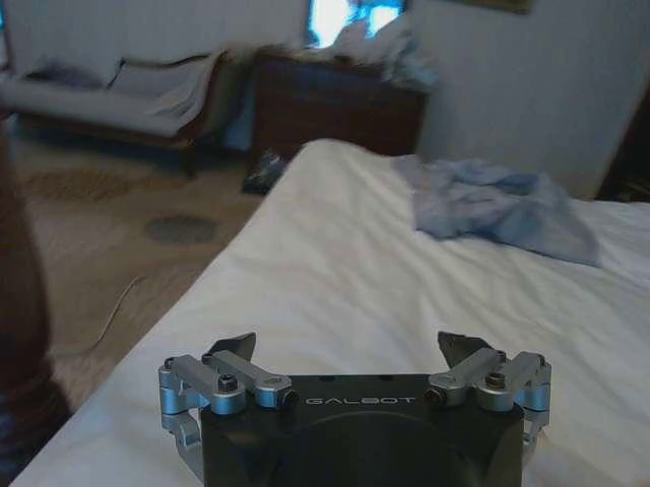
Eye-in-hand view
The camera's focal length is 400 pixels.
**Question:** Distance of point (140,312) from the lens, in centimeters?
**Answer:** I'd estimate 140.2 centimeters.

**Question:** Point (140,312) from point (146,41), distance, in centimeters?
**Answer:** 258.5 centimeters or so.

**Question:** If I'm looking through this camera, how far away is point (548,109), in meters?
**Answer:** I'd say 3.011 meters.

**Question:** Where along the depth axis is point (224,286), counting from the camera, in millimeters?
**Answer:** Estimated at 510 millimeters.

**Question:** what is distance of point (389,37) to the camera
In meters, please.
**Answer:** It's about 2.546 meters away.

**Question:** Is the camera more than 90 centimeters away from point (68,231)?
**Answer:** yes

